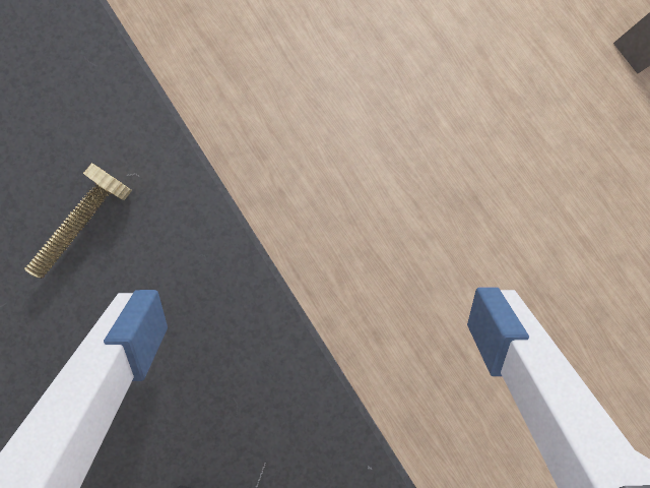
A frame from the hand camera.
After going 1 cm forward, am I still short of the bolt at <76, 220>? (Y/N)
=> Y
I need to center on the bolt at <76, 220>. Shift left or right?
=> left
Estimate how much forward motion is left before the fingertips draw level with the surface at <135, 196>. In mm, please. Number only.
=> 37
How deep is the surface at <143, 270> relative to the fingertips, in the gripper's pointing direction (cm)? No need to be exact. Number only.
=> 2
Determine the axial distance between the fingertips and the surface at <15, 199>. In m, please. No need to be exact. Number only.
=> 0.04
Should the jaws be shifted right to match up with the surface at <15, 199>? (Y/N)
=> N
